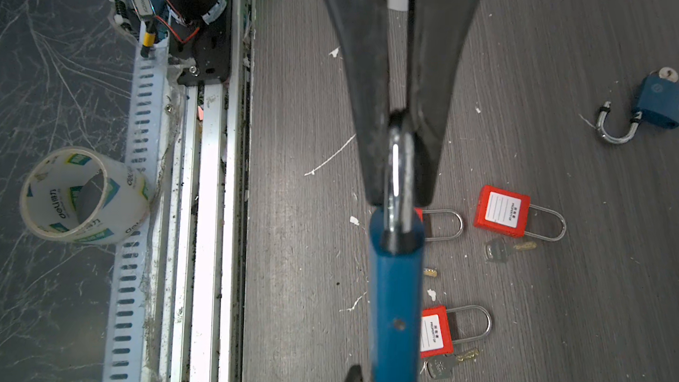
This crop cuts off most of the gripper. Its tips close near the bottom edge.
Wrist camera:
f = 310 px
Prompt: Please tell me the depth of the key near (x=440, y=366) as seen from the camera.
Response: 11.6 in

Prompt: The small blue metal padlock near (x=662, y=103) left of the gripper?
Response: no

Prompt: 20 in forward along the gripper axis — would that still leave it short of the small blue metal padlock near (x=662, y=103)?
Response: no

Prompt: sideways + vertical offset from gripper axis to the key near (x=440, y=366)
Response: 2.2 in to the right / 6.9 in down

